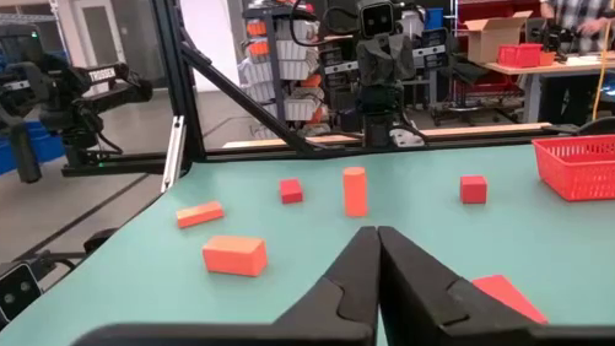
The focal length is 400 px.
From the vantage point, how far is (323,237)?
47.0cm

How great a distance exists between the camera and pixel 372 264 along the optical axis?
0.079m

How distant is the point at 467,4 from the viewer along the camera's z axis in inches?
142.53

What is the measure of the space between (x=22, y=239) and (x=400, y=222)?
2735 mm

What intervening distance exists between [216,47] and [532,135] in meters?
4.286

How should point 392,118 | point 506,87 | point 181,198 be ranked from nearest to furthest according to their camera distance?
point 181,198, point 392,118, point 506,87

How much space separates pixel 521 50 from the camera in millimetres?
2287

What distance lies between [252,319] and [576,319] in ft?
0.874

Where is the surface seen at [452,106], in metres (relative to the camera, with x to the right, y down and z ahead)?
(1.528, -0.704, 4.092)

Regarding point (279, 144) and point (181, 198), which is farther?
point (279, 144)

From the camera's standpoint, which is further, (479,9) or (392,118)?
(479,9)

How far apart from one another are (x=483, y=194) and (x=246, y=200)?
331 millimetres

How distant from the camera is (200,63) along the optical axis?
697mm

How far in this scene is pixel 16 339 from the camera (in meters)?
0.360

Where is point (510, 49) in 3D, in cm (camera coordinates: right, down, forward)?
(124.7, -76.0, 235.8)

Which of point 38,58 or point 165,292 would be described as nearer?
point 165,292

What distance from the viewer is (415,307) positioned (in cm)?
6.7

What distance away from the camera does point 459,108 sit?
3984mm

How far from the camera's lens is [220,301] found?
1.239 feet

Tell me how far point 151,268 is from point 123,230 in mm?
124

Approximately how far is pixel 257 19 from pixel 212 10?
6.428 ft

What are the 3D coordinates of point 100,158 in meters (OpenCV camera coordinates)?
(-0.409, -0.028, 0.819)

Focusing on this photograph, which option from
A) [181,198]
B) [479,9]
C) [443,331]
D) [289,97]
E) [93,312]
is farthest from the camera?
[479,9]
